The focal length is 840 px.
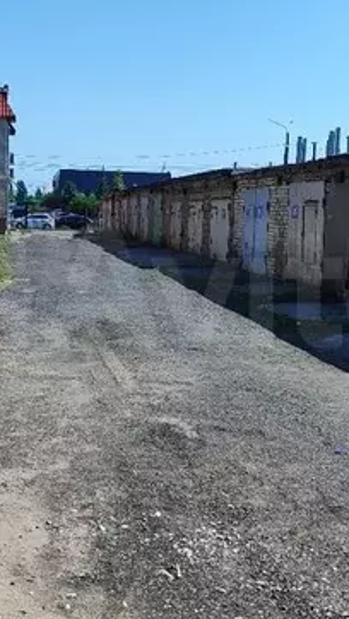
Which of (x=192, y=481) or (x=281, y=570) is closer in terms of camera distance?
(x=281, y=570)

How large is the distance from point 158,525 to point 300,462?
1.71m

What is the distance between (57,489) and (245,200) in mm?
18914

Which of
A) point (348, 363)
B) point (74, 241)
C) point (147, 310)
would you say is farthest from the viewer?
point (74, 241)

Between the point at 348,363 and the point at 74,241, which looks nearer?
the point at 348,363

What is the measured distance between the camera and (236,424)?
7119 mm

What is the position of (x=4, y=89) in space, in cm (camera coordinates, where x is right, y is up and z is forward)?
(-1084, 1401, 5329)

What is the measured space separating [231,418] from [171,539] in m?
2.80

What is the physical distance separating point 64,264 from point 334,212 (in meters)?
10.2

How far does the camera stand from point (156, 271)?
2295cm

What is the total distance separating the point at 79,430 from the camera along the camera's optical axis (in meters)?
6.73

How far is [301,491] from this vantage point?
18.2 feet

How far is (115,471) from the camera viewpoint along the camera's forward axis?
226 inches

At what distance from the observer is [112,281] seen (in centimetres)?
1962

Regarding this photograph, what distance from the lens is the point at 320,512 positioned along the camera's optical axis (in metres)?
5.17

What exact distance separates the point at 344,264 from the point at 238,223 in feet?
25.4

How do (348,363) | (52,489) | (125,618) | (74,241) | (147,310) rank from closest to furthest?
(125,618)
(52,489)
(348,363)
(147,310)
(74,241)

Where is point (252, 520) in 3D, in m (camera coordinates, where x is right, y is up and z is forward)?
(0.45, -1.23, 4.96)

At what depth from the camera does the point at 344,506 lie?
5.28 metres

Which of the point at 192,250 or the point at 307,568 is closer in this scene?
the point at 307,568

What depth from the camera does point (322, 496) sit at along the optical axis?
17.9 ft

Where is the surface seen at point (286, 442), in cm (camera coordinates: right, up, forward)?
(88, -104, 668)

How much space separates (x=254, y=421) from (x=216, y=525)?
8.14ft
